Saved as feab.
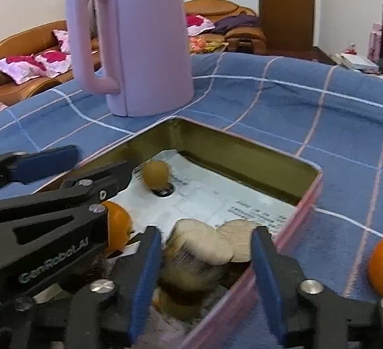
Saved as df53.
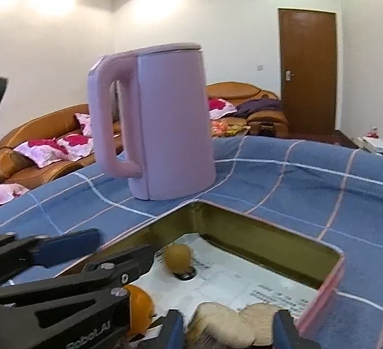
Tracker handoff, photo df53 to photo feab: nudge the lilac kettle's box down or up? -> up
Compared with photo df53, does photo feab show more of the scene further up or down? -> down
